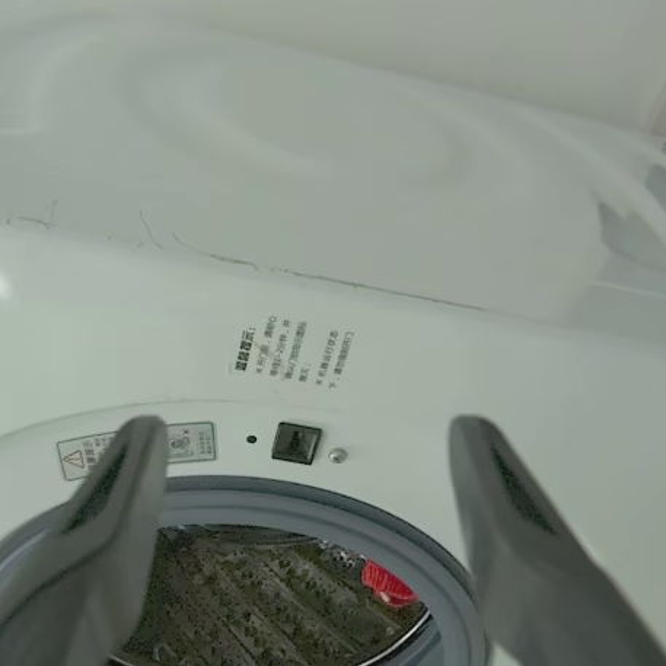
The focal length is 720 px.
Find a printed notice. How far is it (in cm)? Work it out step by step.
Location: (293, 351)
Endpoints: (238, 342), (349, 360)
Apparent size = √((349 - 238)² + (360 - 342)²) = 112 px
True size ≈ 4.8 cm
Distance = focal length × true size / apparent size = 720 × 4.8 / 112 = 30.9 cm
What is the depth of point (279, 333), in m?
0.303
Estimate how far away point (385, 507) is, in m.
0.393
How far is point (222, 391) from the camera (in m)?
0.320
